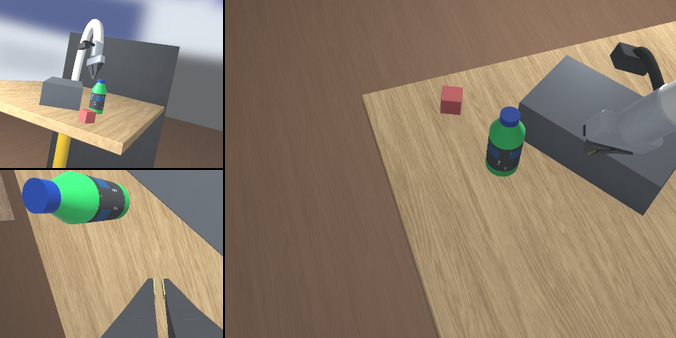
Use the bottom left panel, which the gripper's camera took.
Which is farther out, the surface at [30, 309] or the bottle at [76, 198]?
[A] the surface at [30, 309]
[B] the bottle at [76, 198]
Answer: A
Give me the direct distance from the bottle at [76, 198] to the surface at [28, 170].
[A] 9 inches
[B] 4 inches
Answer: A
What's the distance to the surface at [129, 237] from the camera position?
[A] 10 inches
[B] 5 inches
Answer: A
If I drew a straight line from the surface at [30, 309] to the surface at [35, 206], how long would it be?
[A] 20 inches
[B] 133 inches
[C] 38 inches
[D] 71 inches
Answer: D
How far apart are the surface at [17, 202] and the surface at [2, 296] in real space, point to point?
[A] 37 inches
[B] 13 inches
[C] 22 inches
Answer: A
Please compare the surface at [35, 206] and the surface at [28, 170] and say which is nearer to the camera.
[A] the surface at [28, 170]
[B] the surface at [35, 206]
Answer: B
